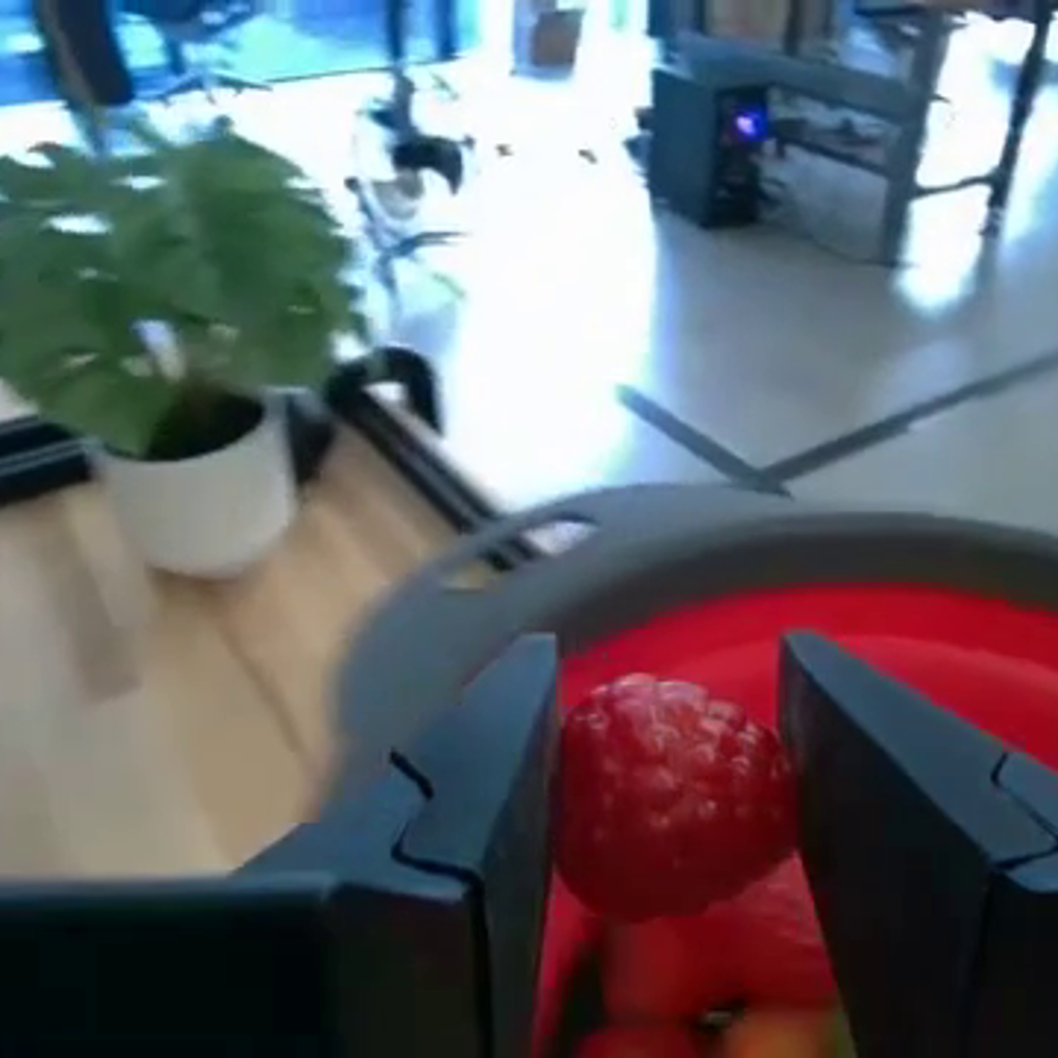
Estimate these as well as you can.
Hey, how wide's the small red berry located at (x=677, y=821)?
0.023 m, roughly.

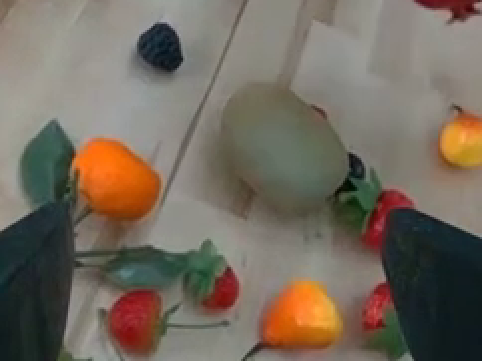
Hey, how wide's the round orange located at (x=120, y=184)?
0.042 m, roughly.

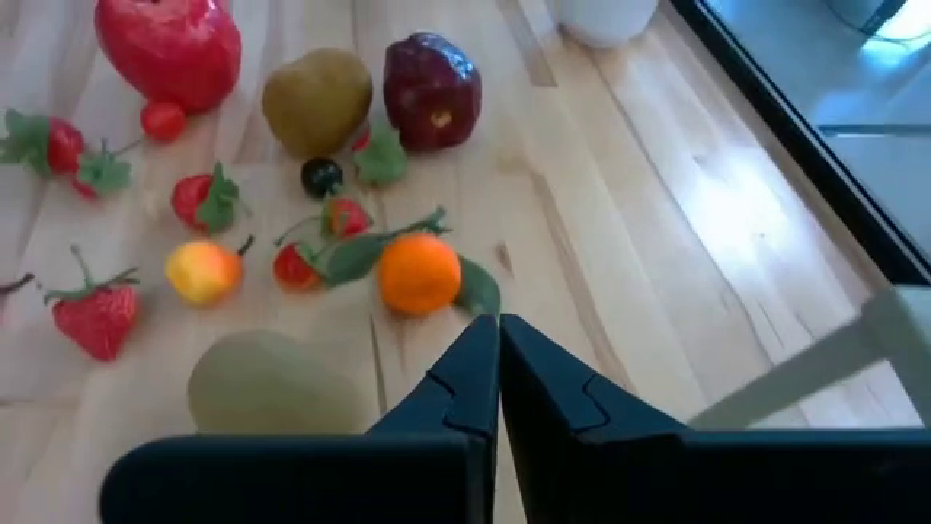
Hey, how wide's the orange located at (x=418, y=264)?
0.041 m, roughly.

